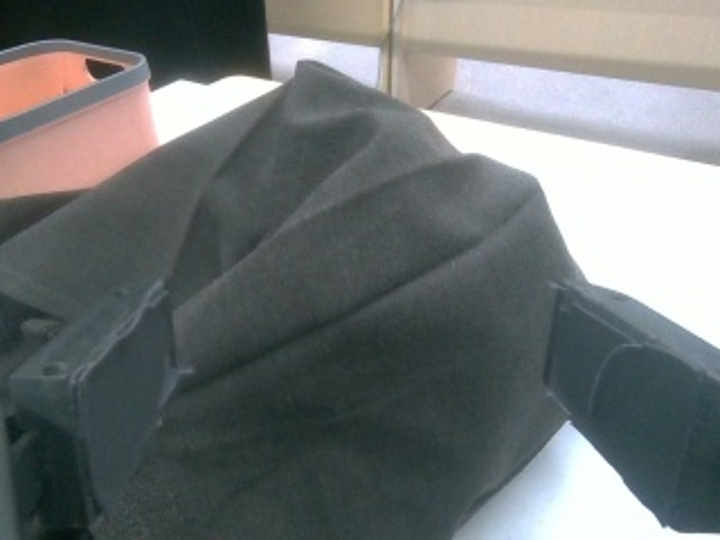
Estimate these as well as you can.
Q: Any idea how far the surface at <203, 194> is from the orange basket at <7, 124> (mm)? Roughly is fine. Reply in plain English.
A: The surface at <203, 194> and the orange basket at <7, 124> are 237 mm apart.
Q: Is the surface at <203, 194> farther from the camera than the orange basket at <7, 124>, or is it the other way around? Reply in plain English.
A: Between the orange basket at <7, 124> and the surface at <203, 194>, the one that lies farther from the camera is the orange basket at <7, 124>.
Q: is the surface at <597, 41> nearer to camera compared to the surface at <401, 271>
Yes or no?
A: no
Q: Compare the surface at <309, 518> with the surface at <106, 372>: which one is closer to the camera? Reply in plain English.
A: Looking at the surface at <309, 518> and the surface at <106, 372>, what sits nearer the lens is the surface at <106, 372>.
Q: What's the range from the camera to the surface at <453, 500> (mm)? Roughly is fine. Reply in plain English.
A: Relative to the camera, the surface at <453, 500> sits at a depth of 166 mm.
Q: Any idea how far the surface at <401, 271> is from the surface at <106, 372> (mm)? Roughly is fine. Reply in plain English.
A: Taking depth into account, the surface at <401, 271> and the surface at <106, 372> are 101 mm apart.
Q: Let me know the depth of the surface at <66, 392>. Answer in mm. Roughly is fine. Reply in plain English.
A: In this image, the depth of the surface at <66, 392> is roughly 57 mm.
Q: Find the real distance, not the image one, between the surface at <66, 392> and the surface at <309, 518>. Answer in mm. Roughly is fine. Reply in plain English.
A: In the real scene, the surface at <66, 392> and the surface at <309, 518> are separated by 114 mm, point to point.
